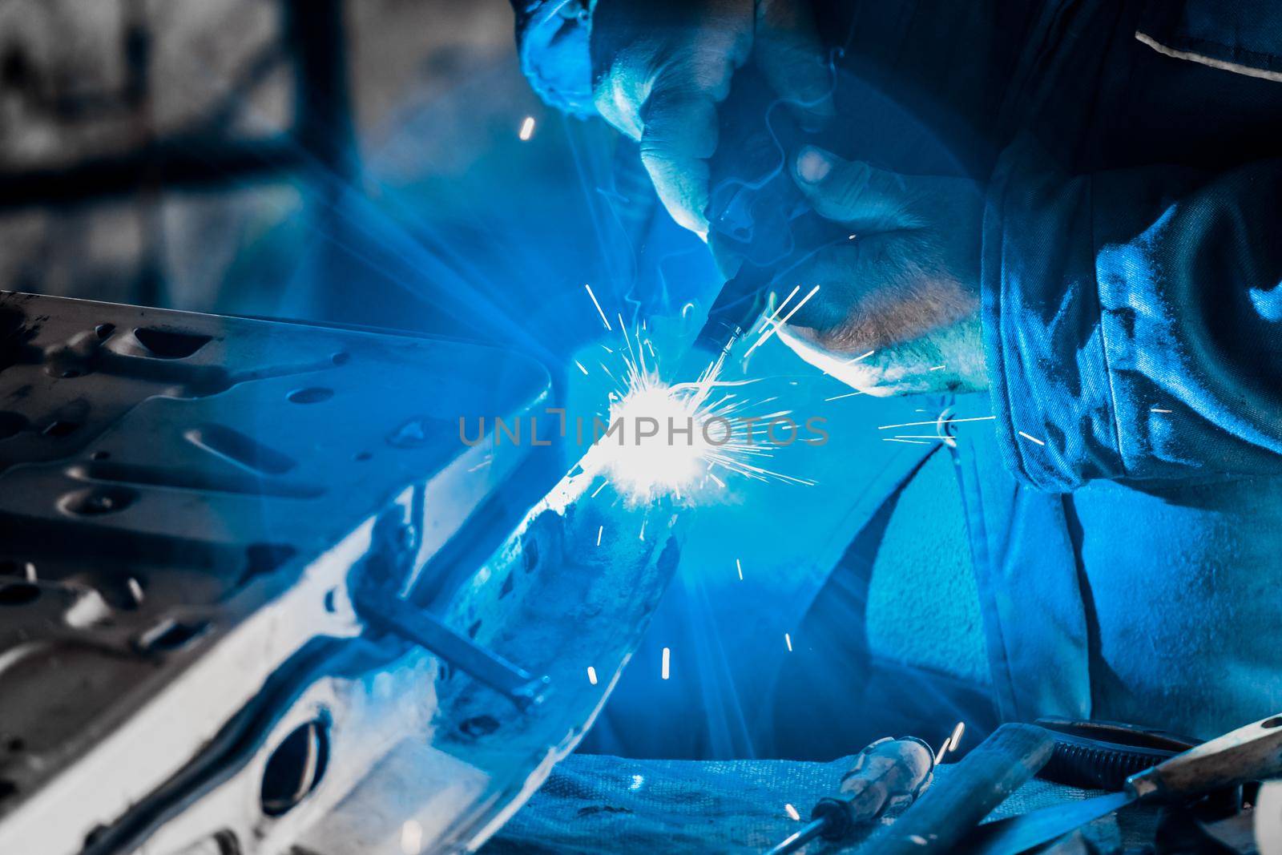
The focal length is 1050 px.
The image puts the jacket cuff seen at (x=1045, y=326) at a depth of 41.2 centimetres.
